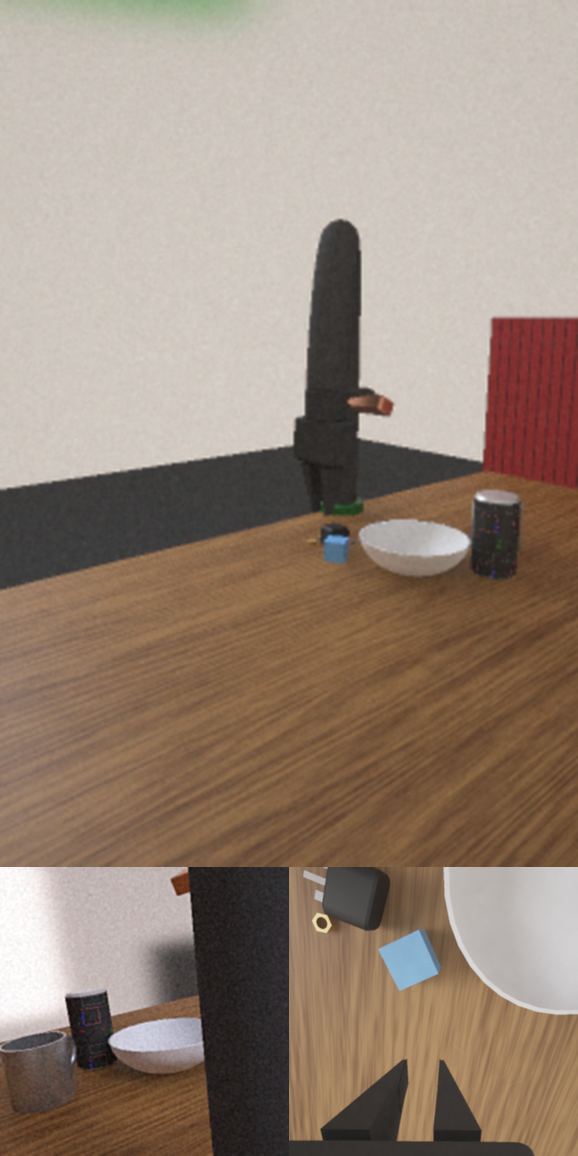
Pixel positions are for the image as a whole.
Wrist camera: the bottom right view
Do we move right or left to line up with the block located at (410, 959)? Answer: Should be left.
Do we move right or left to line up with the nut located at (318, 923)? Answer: Should be left.
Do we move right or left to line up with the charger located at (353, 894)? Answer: Should be left.
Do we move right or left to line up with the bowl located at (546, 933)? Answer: Should be right.
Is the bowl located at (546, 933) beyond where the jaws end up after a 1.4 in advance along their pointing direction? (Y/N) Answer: Y
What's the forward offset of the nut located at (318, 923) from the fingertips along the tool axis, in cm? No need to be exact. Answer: The nut located at (318, 923) is 9 cm ahead.
